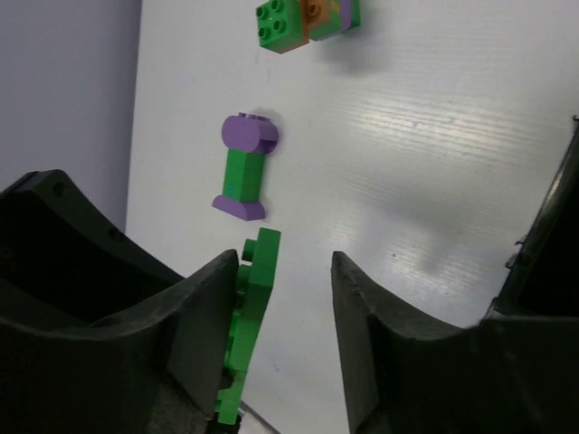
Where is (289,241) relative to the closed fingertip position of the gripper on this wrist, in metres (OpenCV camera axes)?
(-0.004, 0.013, 0.262)

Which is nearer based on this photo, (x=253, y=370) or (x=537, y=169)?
(x=537, y=169)

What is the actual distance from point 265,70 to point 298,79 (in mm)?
51

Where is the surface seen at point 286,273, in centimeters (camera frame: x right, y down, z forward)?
(-1.2, 6.9, 41.8)

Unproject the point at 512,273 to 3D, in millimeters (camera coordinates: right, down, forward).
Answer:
(126, 34, 205)

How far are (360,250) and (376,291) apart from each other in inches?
10.24

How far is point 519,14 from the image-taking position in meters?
0.256

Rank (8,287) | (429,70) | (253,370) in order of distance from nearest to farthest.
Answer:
(8,287) → (429,70) → (253,370)

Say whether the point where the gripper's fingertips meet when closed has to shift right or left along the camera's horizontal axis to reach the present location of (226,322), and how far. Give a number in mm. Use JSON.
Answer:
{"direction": "left", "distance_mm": 20}

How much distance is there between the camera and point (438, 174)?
302 mm

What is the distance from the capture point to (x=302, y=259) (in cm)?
40.1

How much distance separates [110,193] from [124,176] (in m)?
0.040

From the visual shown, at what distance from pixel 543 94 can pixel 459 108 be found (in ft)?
0.187

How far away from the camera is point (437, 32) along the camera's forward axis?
0.292 m

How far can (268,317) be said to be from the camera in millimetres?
444

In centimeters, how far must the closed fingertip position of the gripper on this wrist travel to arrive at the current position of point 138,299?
8.5

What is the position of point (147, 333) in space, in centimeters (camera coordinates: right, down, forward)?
(-2.7, 2.2, 6.4)

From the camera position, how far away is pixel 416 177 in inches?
12.34

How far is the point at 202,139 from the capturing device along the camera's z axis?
0.491 metres

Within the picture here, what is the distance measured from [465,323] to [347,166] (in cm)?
17.7

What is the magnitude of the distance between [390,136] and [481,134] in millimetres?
77

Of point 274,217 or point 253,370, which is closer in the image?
point 274,217

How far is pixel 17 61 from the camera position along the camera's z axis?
19.79 inches

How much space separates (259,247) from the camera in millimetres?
141

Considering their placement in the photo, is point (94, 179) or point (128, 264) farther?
point (94, 179)

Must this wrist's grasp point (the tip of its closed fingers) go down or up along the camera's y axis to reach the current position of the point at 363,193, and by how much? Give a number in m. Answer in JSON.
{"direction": "up", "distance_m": 0.040}

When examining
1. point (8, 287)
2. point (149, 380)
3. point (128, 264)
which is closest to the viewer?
point (149, 380)
